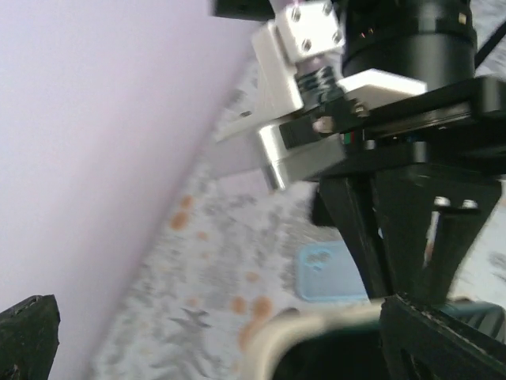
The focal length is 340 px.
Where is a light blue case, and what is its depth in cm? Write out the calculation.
Location: (330, 283)
Endpoints: (328, 242), (332, 301)
Apparent size = √((332 - 328)² + (301 - 242)²) = 59 px
Physical size ≈ 7.9 cm
Distance = focal length · physical size / apparent size = 340 · 7.9 / 59 = 45.5 cm
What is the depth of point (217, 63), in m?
0.729
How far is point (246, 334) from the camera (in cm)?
46.8
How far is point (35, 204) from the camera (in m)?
0.479
